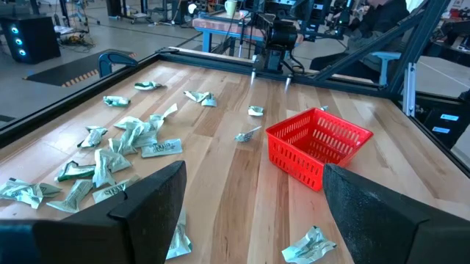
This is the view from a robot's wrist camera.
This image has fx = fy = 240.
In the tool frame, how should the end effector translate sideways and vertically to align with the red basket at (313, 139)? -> It's 0.136 m to the right and 0.109 m down in the gripper's frame.
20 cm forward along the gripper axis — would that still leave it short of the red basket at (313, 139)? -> Yes
